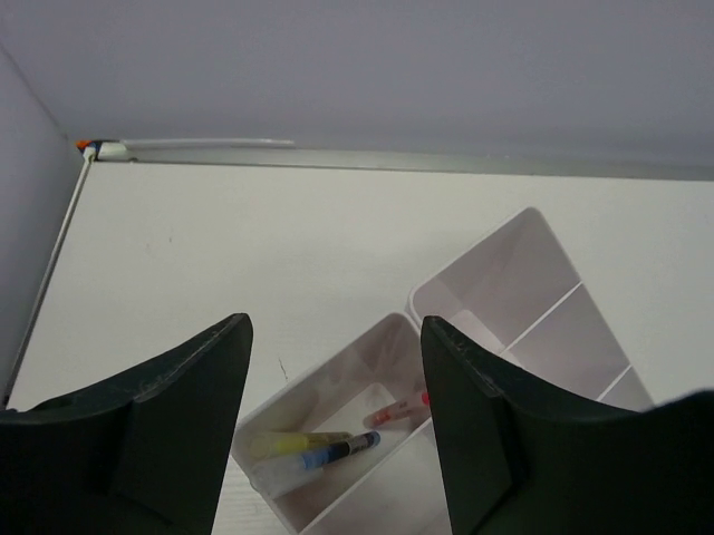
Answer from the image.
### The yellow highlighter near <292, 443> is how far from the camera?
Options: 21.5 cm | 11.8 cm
21.5 cm

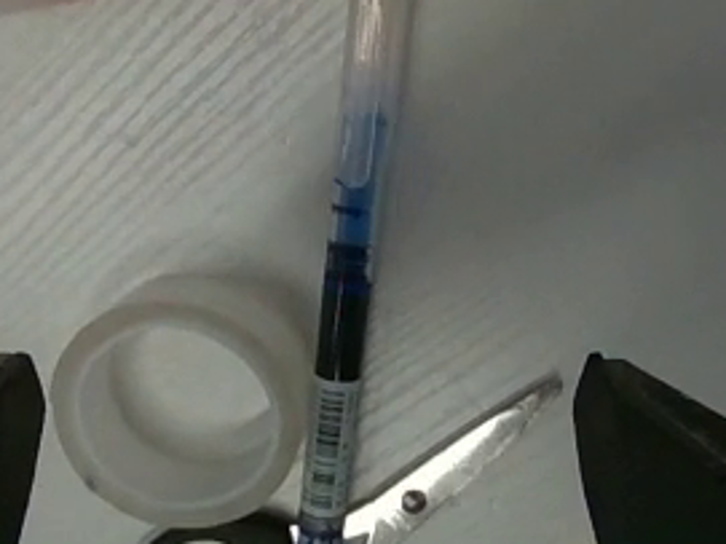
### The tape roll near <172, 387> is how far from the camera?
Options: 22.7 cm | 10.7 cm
22.7 cm

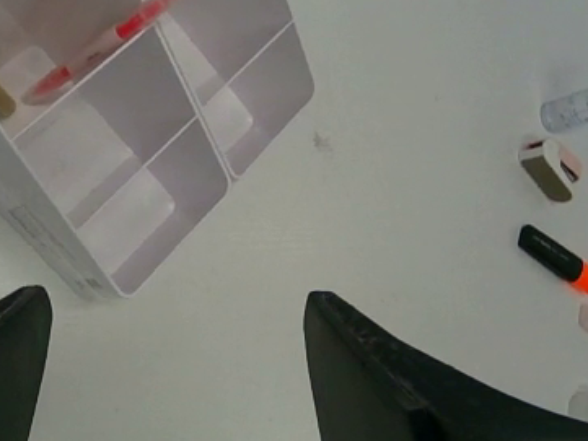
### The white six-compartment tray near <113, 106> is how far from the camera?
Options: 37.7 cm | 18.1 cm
37.7 cm

